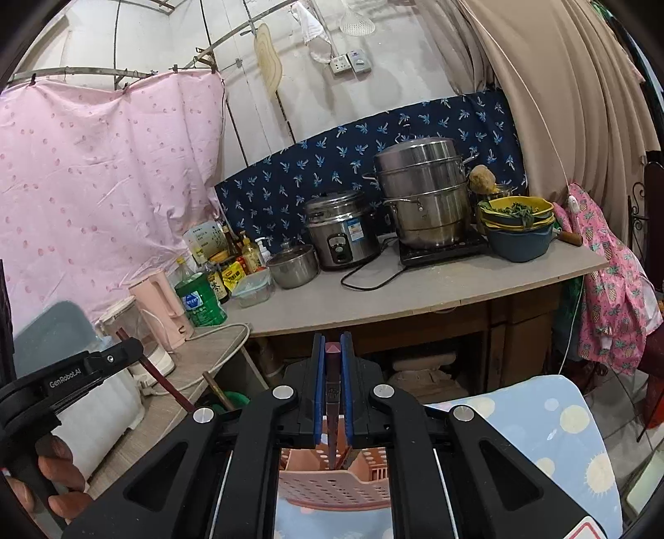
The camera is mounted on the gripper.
Measured from the camera, the pink holder at (332, 484) is 19.3 centimeters away.
Measured from the camera, the spot at (159, 332) is 61.7 centimeters away.
Measured from the camera, the spot at (489, 160) is 80.2 centimeters away.
Measured from the camera, the spot at (350, 205) is 85.5 centimeters away.
Measured from the camera, the spot at (212, 355) is 58.5 centimeters away.
Measured from the camera, the spot at (395, 197) is 71.5 centimeters away.
